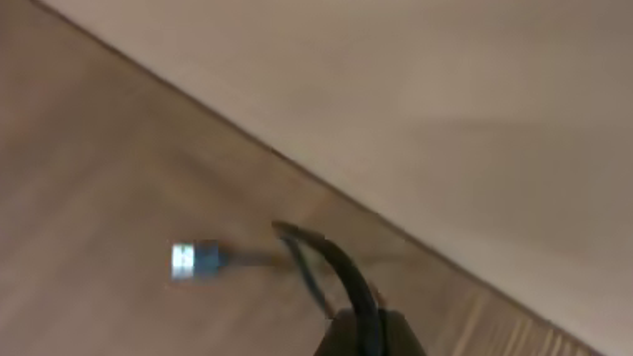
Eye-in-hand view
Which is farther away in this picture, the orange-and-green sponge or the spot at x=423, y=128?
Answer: This photo doesn't show any orange-and-green sponge.
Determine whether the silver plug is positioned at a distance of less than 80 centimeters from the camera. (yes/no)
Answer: yes
